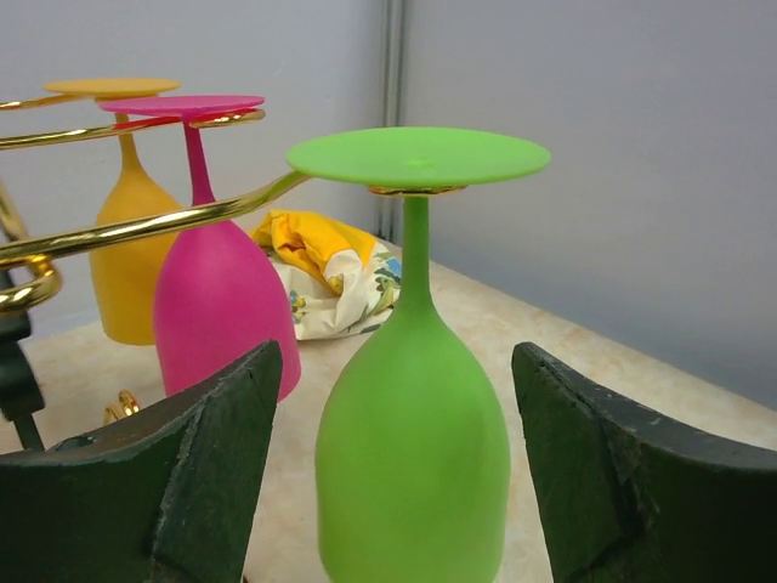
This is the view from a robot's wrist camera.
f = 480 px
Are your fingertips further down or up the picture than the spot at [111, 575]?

up

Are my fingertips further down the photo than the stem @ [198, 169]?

yes

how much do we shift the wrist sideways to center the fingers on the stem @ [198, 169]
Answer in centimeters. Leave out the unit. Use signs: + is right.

-9.9

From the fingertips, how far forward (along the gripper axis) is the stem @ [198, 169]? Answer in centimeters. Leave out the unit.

11.5

